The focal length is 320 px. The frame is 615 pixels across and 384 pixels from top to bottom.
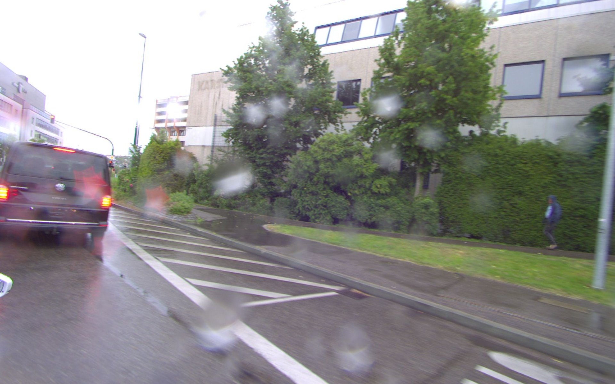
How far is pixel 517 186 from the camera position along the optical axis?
12020 mm

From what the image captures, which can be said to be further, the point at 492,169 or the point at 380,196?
the point at 380,196

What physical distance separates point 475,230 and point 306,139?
9.59m

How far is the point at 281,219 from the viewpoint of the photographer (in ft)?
55.2

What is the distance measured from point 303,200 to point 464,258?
40.2 feet

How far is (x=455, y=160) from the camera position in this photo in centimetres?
1329

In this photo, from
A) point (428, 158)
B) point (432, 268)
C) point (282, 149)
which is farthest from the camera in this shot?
point (282, 149)

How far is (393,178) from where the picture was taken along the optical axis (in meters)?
14.9

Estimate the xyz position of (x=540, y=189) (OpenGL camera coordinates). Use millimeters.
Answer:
(8525, 397, -11634)

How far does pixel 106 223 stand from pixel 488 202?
12.8 meters

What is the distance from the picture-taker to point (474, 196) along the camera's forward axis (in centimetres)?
1267

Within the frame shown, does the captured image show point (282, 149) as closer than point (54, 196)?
No

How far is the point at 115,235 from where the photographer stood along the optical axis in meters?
8.29

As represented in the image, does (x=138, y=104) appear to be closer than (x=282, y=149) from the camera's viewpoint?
No

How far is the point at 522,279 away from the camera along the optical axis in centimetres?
757

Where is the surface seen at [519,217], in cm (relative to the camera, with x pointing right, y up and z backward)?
(797, -60, -1196)

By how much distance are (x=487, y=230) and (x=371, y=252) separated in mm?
5873

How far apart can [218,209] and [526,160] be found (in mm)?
16355

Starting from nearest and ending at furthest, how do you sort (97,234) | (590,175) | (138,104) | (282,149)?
(97,234) → (590,175) → (282,149) → (138,104)

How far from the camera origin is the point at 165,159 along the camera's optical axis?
14580 mm

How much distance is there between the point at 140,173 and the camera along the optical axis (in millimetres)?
15593

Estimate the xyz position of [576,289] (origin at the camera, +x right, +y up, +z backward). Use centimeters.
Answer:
(596, -191, -706)

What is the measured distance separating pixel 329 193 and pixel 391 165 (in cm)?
434
